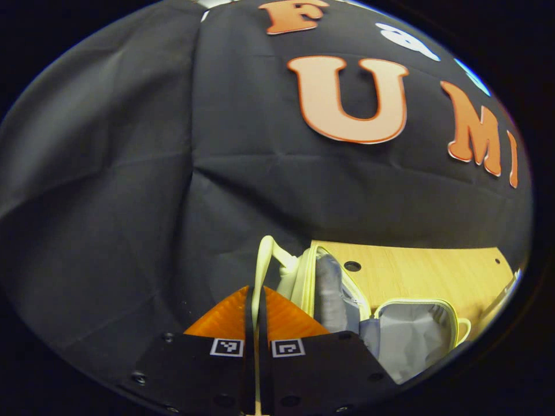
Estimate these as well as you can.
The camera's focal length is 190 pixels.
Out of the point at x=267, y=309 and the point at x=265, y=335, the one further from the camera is the point at x=267, y=309.
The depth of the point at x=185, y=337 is 5.8cm.
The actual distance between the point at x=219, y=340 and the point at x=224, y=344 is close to 0.3cm.
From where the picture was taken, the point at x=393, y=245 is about 54.0cm away.
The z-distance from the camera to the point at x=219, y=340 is 6.1cm.
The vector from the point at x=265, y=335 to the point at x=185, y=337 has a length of 4.0cm.
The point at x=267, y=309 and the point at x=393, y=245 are 60.8cm apart.
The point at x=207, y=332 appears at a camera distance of 7.0cm.
